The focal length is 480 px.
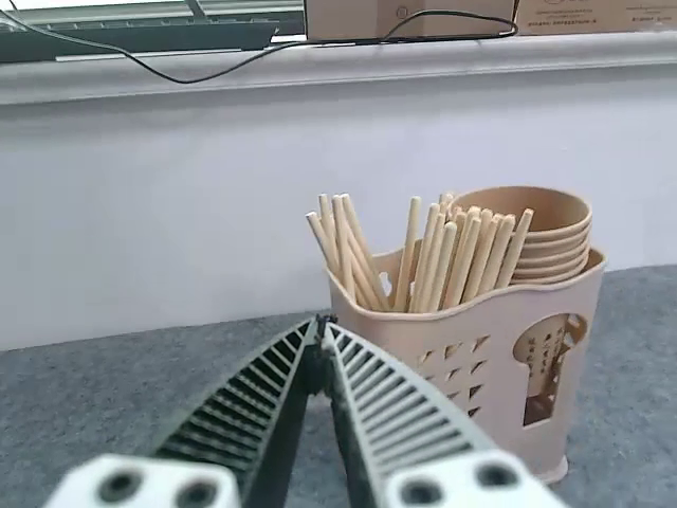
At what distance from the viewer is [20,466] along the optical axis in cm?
35.0

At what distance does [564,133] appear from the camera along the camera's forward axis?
0.485m

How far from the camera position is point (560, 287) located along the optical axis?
238 millimetres

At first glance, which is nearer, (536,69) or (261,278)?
(536,69)

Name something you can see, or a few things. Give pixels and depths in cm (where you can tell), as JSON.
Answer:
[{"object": "chopsticks", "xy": [424, 255], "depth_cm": 23.3}, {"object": "basket", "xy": [465, 359], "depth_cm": 24.1}, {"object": "pale wall", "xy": [213, 191], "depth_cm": 46.2}, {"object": "cups", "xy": [540, 228]}]

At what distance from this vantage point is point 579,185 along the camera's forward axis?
0.513 metres

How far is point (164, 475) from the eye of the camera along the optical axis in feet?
0.241

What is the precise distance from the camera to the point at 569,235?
0.754ft

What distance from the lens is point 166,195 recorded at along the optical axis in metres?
0.458

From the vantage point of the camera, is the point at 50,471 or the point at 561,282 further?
the point at 50,471

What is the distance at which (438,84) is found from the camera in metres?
0.446

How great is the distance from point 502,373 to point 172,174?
341 millimetres

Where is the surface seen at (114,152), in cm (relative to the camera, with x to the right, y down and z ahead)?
(-20.3, -9.0, 43.5)

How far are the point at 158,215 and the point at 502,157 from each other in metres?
0.349

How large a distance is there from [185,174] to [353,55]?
7.42 inches

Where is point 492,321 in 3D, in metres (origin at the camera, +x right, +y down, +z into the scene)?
(0.076, 0.034, 0.236)

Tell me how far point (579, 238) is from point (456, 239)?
62 mm

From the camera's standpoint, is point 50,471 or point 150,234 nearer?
point 50,471
